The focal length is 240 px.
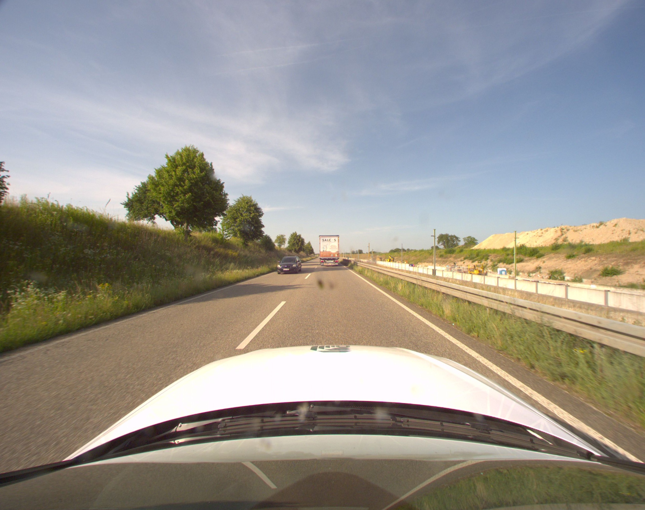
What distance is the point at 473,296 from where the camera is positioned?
521 cm

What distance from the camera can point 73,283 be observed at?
8.72 meters

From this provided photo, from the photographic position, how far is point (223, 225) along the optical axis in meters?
28.1

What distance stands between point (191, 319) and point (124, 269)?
8.54m

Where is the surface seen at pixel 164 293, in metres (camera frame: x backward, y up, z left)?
(-8.61, -1.40, 5.81)

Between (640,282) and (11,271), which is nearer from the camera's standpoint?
(11,271)

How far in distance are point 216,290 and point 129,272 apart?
4337mm

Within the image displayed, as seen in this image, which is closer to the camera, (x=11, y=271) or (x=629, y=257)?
(x=11, y=271)

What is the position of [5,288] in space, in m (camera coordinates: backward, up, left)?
(-6.93, -0.99, 9.24)

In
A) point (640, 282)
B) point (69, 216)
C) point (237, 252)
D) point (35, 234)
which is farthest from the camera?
point (640, 282)

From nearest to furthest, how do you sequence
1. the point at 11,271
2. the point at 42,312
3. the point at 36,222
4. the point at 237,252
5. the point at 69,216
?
the point at 42,312 → the point at 11,271 → the point at 36,222 → the point at 69,216 → the point at 237,252

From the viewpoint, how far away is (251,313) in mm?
6590

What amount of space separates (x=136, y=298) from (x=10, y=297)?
3.16 m

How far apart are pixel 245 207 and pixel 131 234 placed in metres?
18.3

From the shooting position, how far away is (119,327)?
217 inches

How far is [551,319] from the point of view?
132 inches

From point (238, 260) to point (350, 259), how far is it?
16.0 m

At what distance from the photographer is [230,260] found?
2399cm

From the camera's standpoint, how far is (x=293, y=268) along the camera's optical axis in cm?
2123

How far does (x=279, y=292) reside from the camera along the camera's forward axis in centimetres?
994

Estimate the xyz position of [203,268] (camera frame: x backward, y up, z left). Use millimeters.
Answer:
(-17634, -1094, 9014)

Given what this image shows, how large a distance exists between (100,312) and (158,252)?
445 inches

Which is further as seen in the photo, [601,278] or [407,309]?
[601,278]
